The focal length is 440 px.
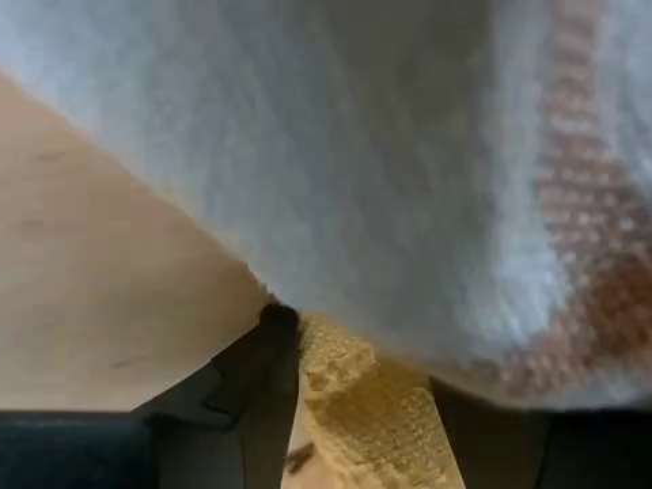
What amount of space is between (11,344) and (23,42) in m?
0.057

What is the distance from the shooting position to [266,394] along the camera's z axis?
7.0cm

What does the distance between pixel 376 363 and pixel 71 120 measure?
0.084 meters

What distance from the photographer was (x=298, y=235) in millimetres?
88

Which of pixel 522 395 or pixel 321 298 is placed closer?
pixel 522 395

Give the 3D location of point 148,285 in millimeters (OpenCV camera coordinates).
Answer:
(-39, 9, 96)

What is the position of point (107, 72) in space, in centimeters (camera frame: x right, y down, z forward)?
(-3.8, -3.0, 7.5)

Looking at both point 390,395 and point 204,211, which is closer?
point 204,211

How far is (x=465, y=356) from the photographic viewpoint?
8.0cm

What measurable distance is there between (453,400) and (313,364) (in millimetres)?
34

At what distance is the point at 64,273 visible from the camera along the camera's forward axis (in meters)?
0.088

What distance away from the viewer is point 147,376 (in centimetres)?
9.9

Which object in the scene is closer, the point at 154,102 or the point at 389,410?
the point at 154,102

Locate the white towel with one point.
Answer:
[413,175]

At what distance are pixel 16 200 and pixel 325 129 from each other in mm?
60

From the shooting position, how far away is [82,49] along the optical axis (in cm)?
7.4

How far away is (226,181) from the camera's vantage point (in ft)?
0.278

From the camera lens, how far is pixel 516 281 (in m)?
0.077
